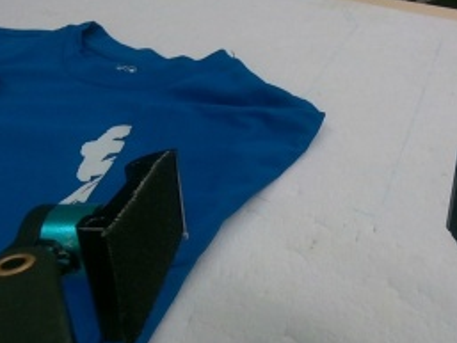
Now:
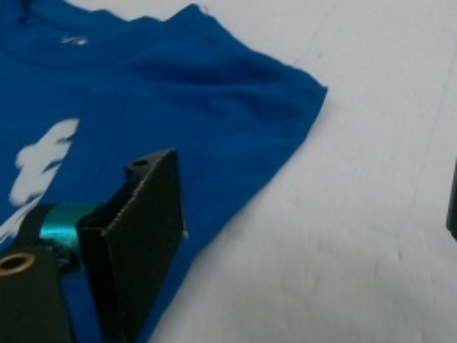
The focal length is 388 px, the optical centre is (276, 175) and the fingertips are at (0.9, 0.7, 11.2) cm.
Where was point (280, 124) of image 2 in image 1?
[287, 136]
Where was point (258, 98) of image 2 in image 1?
[271, 117]
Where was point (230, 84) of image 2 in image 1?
[249, 106]
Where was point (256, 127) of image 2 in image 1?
[270, 137]
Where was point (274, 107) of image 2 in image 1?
[284, 124]
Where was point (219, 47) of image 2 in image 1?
[242, 80]
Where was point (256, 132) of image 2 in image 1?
[270, 140]
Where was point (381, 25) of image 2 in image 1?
[366, 76]
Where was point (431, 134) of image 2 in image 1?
[400, 151]
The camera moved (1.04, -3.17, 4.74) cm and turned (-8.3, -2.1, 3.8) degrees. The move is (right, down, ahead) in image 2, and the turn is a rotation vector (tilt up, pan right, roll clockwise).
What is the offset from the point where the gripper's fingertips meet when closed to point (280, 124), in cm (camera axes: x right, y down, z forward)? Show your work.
In image 1: (287, 136)
Lens distortion: small
Corrected for the turn = (287, 136) rotated by (8.3, 2.1, -3.8) degrees = (297, 77)
Parallax in y = 77 - 124 = -47 px
Pixels from centre = 77 - 175 = -98 px
Depth = (focal length * move down - pixels from centre * move ahead) / parallax = (388 * (-3.17) - (-98) * 4.74) / (-47) = (-1229.96 - (-464.52)) / (-47) = -765.44 / (-47) = 16.3 cm
Right of the camera = (x - centre x) * depth / focal length = (280 - 276) * 16.3 / 388 = 0.2 cm
Down from the camera = (y - centre y) * depth / focal length = (124 - 175) * 16.3 / 388 = -2.1 cm
From the fingertips = (right, down, depth) - fingertips = (0.2, -2.1, 16.3) - (0.9, 0.7, 11.2) = (-0.7, -2.8, 5.1) cm
Would closing now pinch that exact spot? no
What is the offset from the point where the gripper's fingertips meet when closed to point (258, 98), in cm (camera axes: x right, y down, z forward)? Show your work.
In image 1: (271, 117)
Lens distortion: small
Corrected for the turn = (271, 117) rotated by (8.3, 2.1, -3.8) degrees = (279, 58)
Parallax in y = 58 - 98 = -40 px
Pixels from centre = 58 - 175 = -117 px
Depth = (focal length * move down - pixels from centre * move ahead) / parallax = (388 * (-3.17) - (-117) * 4.74) / (-40) = (-1229.96 - (-554.58)) / (-40) = -675.38 / (-40) = 16.9 cm
Right of the camera = (x - centre x) * depth / focal length = (258 - 276) * 16.9 / 388 = -0.8 cm
Down from the camera = (y - centre y) * depth / focal length = (98 - 175) * 16.9 / 388 = -3.4 cm
From the fingertips = (right, down, depth) - fingertips = (-0.8, -3.4, 16.9) - (0.9, 0.7, 11.2) = (-1.7, -4.1, 5.7) cm
Would closing now pinch that exact spot? no
